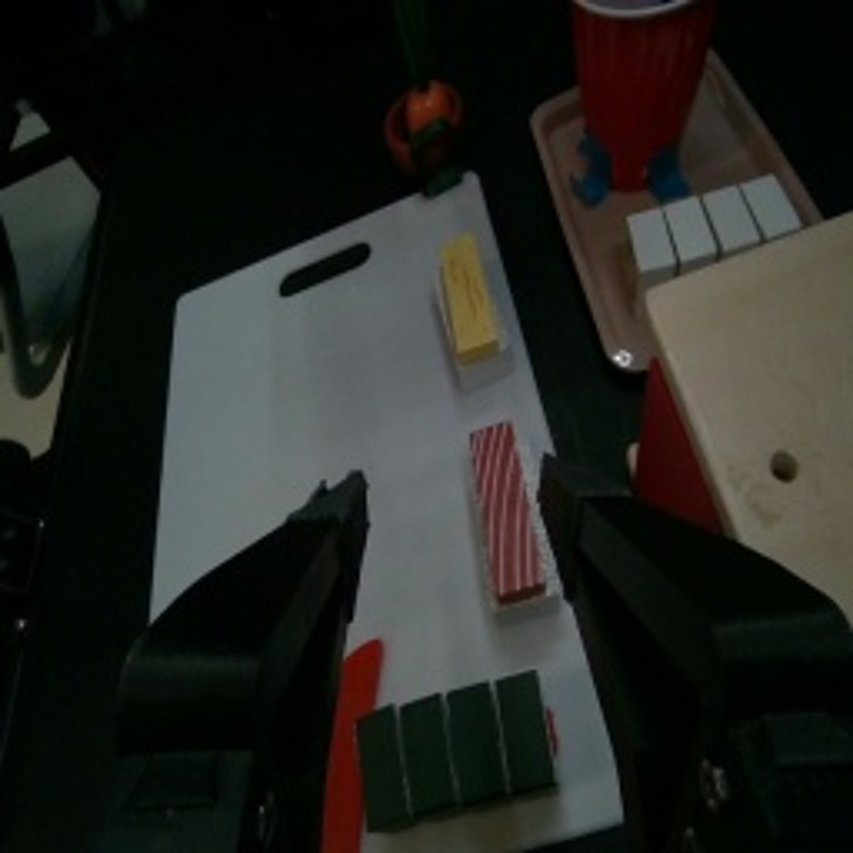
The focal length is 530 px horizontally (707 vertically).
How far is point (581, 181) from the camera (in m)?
0.394
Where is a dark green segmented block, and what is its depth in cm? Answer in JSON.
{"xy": [464, 744], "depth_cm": 23.0}
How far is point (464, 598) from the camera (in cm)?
29.4
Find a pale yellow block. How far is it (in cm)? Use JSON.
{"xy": [471, 301], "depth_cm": 34.3}
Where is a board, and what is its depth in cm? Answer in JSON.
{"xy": [281, 414], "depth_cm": 38.0}
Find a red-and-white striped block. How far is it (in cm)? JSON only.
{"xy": [504, 508], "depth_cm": 27.9}
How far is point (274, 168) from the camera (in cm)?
51.6
